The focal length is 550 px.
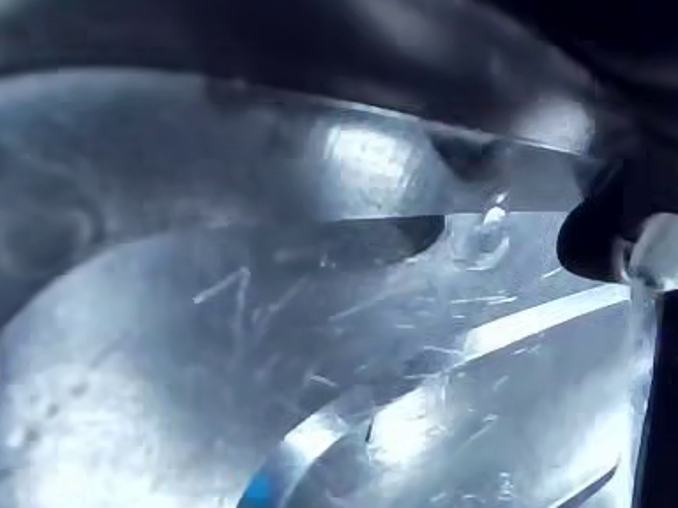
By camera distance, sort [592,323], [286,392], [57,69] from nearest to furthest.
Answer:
[57,69] < [286,392] < [592,323]

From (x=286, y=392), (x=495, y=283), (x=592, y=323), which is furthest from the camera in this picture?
(x=592, y=323)

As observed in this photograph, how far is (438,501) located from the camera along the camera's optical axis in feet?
0.374

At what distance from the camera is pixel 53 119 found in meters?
0.067

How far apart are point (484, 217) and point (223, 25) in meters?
0.058

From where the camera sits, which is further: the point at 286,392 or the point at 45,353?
the point at 286,392

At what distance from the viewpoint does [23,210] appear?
0.219ft

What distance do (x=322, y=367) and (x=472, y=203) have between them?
0.040 metres

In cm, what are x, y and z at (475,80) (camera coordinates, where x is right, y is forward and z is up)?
(2.0, 8.2, 2.4)

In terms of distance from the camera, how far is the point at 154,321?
0.077 meters

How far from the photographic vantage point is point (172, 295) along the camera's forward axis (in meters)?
0.078

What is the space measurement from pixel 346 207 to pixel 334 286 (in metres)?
0.014

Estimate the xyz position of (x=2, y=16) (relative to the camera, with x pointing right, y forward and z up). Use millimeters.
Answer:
(-33, 61, 23)

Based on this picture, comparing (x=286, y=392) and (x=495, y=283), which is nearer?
(x=286, y=392)

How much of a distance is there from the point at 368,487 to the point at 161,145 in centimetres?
7.0

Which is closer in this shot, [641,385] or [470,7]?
[470,7]

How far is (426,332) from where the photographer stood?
0.347 feet

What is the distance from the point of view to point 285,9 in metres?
0.069

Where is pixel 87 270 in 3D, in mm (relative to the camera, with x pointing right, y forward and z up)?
(-31, 72, -2)

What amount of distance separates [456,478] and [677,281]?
0.221ft

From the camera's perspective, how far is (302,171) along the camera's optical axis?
8.3cm

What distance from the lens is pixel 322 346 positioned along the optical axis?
0.305 feet

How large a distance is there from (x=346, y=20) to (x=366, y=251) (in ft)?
0.119
